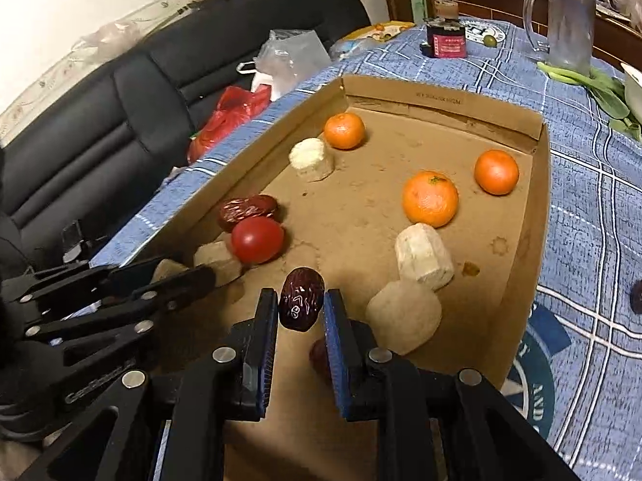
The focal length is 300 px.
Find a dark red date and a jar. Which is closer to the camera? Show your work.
Dark red date: pixel (301, 305), depth ≈ 11.7 cm
Jar: pixel (447, 38), depth ≈ 30.9 cm
Depths: 11.7 < 30.9
Answer: dark red date
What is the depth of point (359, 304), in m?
0.156
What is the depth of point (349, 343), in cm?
8.3
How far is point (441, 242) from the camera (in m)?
0.143
